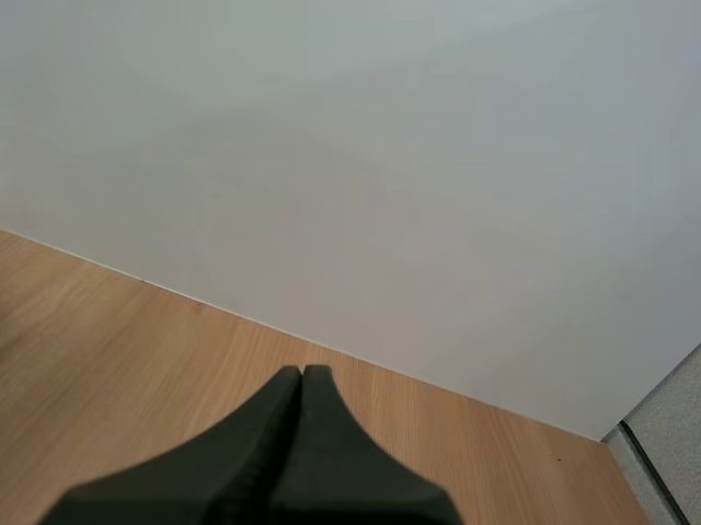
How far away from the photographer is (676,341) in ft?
1.575

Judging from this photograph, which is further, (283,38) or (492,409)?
(492,409)

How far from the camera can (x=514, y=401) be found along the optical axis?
1.738ft

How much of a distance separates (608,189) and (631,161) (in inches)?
1.21

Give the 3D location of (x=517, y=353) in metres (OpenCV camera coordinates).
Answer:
(0.193, 0.102, 0.497)

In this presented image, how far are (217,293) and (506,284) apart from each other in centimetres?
32.1

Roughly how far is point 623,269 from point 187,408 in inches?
17.76

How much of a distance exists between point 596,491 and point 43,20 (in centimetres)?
72.1

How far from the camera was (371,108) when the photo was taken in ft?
1.244

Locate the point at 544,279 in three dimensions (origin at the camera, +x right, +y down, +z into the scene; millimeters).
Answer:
(204, 13, 451)

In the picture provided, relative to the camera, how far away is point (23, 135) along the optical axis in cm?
40.8

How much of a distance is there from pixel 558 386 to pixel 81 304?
54.1 cm

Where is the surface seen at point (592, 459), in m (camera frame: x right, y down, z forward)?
(0.294, 0.238, 0.517)

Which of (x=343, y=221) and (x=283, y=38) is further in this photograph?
(x=343, y=221)

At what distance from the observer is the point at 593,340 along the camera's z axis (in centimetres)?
48.4

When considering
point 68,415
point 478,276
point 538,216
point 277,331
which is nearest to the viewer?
point 68,415

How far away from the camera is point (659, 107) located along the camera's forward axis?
1.209 ft

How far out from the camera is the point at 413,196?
0.416 meters

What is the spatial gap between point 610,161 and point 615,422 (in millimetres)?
348

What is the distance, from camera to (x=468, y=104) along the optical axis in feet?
1.226

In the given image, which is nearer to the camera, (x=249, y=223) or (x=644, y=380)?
(x=249, y=223)

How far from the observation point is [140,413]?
34.9 cm

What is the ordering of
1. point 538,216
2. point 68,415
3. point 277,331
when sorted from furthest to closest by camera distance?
point 277,331, point 538,216, point 68,415
